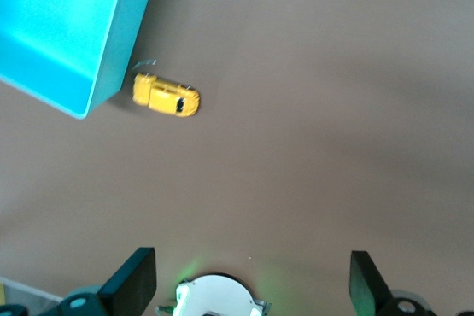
Q: Is the car on the gripper's right or left side?
A: Left.
Q: What up/down adjustment of the end effector, in its own frame, centers it on the car, in meters?
A: 0.10 m up.
